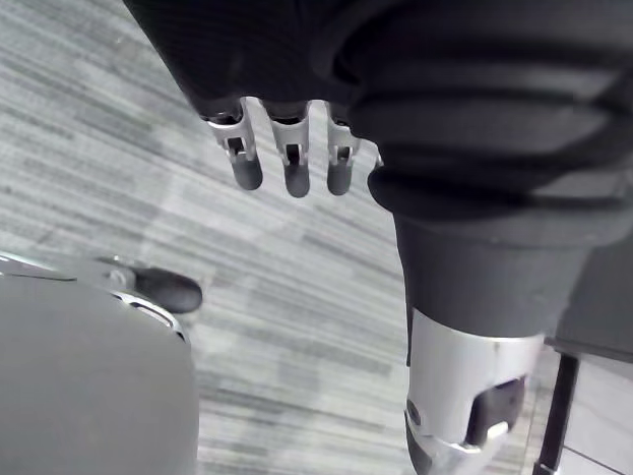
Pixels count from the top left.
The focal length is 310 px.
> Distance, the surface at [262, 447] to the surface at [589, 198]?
79.0 cm or so.
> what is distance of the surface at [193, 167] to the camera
61.6 cm, roughly.
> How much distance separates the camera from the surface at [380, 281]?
Looks like 78.6 cm.
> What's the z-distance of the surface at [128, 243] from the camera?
Its depth is about 57.6 cm.
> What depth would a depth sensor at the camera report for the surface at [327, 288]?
72.9 cm, roughly.
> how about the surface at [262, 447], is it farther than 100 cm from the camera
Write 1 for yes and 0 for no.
0
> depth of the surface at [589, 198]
Approximately 5.2 cm.
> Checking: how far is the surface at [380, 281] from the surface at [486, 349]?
Around 73.0 cm, point to point.
